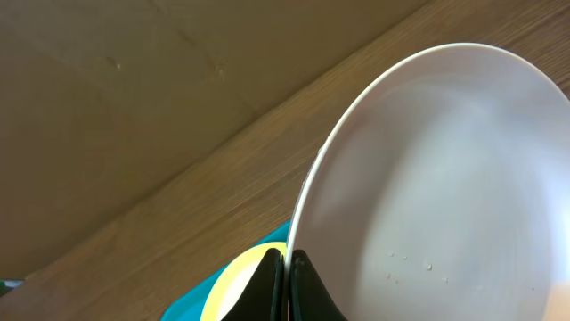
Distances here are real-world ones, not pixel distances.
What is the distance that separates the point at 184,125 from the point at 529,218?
491 millimetres

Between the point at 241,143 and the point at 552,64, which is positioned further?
the point at 241,143

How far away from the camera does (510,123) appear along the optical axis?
0.136 meters

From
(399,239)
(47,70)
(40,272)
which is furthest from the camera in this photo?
(40,272)

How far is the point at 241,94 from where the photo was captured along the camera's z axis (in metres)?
0.510

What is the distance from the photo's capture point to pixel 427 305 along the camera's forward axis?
0.123 m

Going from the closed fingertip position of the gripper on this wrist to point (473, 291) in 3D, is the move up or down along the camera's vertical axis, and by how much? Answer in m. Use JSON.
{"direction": "down", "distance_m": 0.024}

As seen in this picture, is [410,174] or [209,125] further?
[209,125]

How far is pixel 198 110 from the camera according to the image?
50.5cm

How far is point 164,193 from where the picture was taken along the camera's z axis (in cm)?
58.4

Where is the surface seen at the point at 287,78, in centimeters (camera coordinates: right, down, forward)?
(0.1, -14.7, 51.3)

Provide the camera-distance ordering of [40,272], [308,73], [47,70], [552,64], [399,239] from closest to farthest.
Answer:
[399,239] < [552,64] < [47,70] < [308,73] < [40,272]

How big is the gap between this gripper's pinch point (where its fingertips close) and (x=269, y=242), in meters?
0.291

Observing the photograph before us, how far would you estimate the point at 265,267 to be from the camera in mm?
79

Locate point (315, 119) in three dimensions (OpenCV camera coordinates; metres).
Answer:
(0.048, -0.070, 0.473)

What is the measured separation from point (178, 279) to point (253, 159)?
0.222 m

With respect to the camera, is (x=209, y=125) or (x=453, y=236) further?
(x=209, y=125)

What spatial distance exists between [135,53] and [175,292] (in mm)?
353

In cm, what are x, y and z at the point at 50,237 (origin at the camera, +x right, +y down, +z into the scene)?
(-51.5, 16.5, 62.4)

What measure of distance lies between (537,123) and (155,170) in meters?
0.576

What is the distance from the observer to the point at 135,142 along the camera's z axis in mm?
512

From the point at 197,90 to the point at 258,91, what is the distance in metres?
0.105

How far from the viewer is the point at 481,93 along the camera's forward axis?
0.130m

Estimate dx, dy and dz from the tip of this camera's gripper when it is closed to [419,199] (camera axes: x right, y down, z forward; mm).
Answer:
(59, -18, 29)

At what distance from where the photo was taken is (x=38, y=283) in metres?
0.652

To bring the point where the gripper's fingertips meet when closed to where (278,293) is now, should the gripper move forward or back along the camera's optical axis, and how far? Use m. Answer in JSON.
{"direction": "back", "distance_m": 0.024}

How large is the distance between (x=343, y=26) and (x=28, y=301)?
0.866 m
